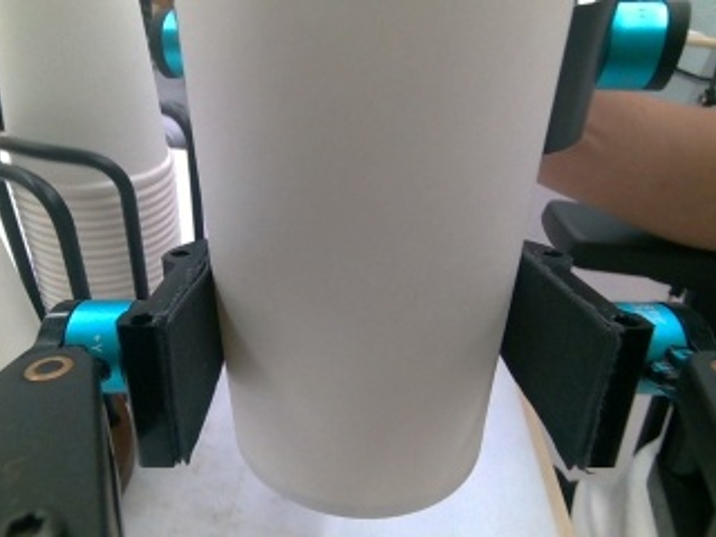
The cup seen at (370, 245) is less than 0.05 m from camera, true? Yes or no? No.
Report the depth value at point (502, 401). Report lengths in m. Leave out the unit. 0.285
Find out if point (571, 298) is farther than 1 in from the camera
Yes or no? Yes.
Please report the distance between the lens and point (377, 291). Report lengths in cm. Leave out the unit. 7.4
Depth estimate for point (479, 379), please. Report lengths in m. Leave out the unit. 0.093
